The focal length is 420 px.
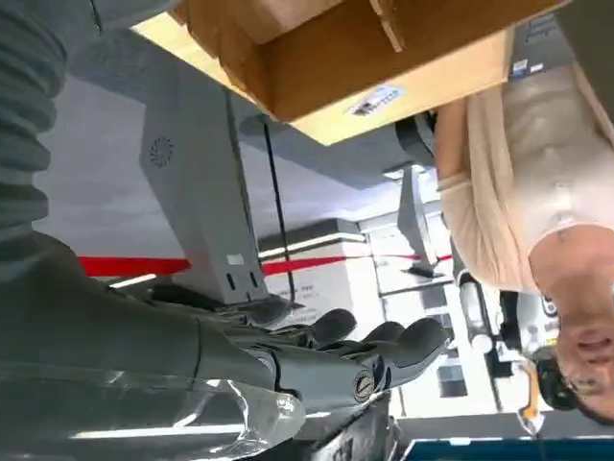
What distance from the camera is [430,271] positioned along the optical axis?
3519mm

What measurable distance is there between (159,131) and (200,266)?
438 mm

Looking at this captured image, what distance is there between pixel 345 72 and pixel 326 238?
209.07 inches

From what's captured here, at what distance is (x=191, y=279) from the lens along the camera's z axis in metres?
1.15

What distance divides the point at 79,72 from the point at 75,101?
22.5 centimetres

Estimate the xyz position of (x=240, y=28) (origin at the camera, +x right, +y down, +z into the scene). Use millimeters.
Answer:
(-45, -137, 283)

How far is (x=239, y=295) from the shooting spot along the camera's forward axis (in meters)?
1.14

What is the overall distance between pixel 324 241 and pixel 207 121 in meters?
4.29

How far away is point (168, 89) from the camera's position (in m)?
1.27

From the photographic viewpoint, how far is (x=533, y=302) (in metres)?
1.60

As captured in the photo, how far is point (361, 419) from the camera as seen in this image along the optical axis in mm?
3024

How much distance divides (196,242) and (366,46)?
0.97 m

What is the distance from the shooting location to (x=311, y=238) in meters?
5.64

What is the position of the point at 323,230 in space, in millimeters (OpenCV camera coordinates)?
(235, -5, 5604)

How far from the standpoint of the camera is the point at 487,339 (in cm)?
174.4

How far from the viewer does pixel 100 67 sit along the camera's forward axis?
1.64m

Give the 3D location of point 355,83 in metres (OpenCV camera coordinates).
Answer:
(0.031, -0.093, 0.261)

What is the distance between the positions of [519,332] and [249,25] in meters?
1.76
